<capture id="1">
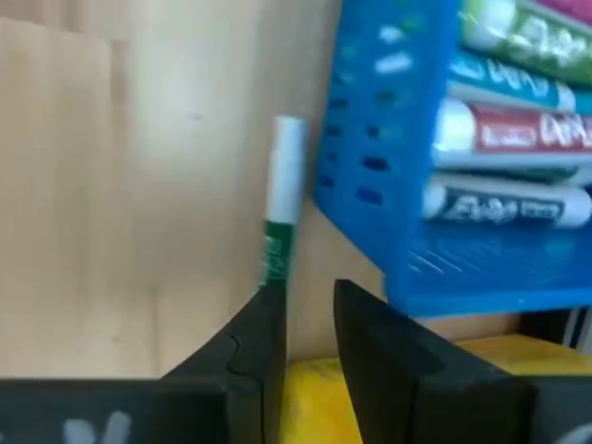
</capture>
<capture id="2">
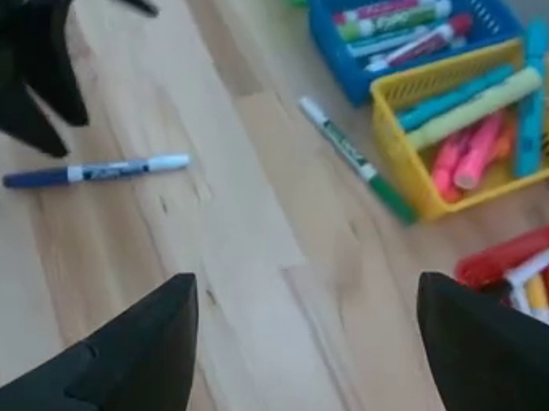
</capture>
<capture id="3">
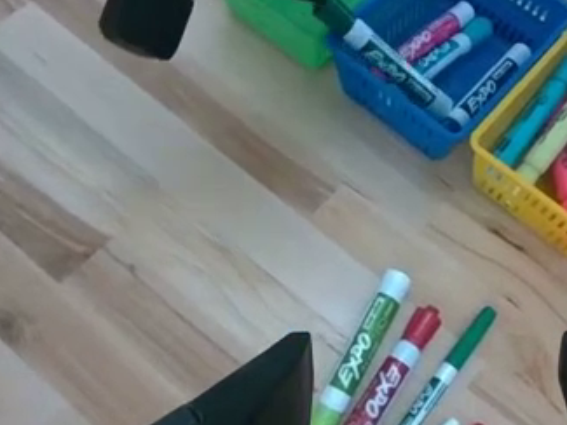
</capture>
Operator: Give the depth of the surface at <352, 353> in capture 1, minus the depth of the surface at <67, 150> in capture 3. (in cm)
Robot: -32.2 cm
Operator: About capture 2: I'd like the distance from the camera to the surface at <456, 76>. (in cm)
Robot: 42.1 cm
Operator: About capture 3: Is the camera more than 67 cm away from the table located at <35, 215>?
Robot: nope
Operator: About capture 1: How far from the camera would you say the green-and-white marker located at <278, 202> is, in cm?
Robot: 11.7 cm
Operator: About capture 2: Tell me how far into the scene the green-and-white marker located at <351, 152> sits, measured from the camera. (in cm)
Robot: 42.2 cm
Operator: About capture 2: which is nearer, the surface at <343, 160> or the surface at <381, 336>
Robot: the surface at <381, 336>
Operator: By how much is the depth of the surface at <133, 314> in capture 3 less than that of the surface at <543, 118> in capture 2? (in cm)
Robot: 6.9 cm
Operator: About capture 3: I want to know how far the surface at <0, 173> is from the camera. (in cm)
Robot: 40.5 cm
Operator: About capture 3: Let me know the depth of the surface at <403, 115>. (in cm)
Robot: 37.4 cm
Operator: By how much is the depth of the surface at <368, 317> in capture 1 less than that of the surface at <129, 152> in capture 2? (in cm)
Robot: 32.4 cm
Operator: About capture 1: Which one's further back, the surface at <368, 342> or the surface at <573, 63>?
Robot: the surface at <573, 63>
